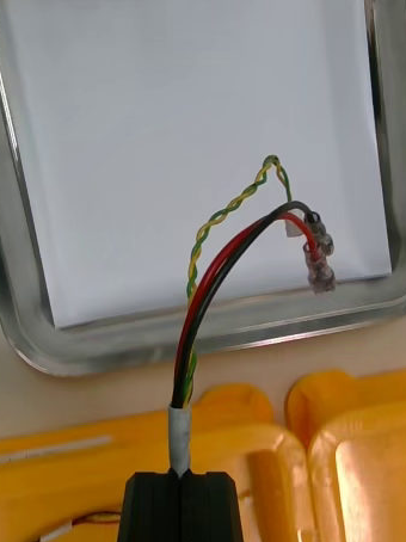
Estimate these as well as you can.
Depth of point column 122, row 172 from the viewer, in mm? 275
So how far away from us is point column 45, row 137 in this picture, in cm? 26.8
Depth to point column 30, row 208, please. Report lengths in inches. 10.8
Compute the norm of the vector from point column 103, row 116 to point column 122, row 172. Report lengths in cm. 3.4
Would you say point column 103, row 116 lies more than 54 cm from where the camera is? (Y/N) N
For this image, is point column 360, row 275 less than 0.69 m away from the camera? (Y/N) Y
